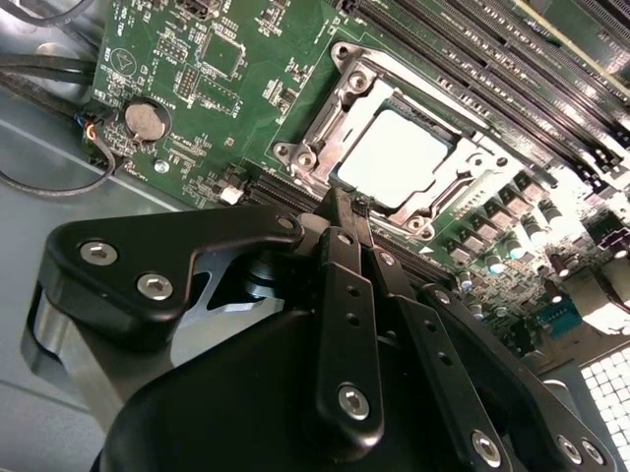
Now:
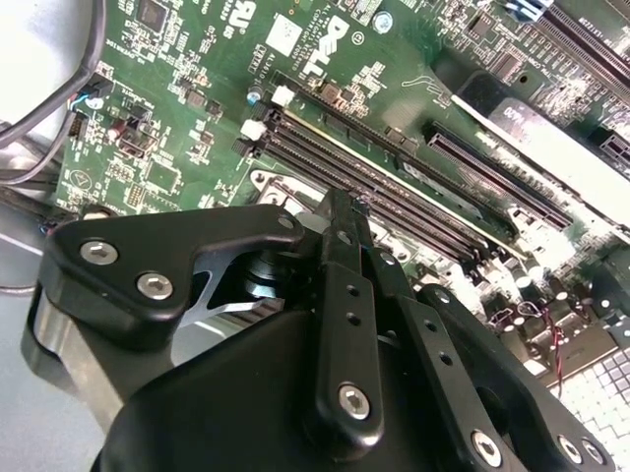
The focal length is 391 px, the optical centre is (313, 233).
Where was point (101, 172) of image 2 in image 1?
[149, 50]
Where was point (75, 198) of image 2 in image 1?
[116, 87]
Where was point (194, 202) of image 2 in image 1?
[258, 90]
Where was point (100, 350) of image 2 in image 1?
on the gripper
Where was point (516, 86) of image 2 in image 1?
out of view
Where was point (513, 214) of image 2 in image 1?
out of view
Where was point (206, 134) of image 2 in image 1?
out of view
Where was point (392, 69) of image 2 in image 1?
out of view
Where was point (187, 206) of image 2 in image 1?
[249, 97]
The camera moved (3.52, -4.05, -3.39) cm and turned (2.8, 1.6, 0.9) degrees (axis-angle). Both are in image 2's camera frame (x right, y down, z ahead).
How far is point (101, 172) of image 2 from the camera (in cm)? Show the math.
Match in image 1: (149, 50)
Lens distortion: small
Corrected for the turn = (149, 50) rotated by (-2.8, -1.6, -0.9) degrees = (137, 73)
Disparity in y = 73 − 172 = -99 px
Pixels from centre = 73 − 233 = -160 px
Depth = (focal length × move down − pixels from centre × move ahead) / disparity = (391 × (-4.05) − (-160) × (-3.39)) / (-99) = (-1583.55 − 542.4) / (-99) = -2125.95 / (-99) = 21.5 cm
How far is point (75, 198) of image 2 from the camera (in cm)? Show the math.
Match in image 1: (116, 87)
Lens distortion: small
Corrected for the turn = (116, 87) rotated by (-2.8, -1.6, -0.9) degrees = (103, 110)
Disparity in y = 110 − 198 = -88 px
Pixels from centre = 110 − 233 = -123 px
Depth = (focal length × move down − pixels from centre × move ahead) / disparity = (391 × (-4.05) − (-123) × (-3.39)) / (-88) = (-1583.55 − 416.97) / (-88) = -2000.52 / (-88) = 22.7 cm
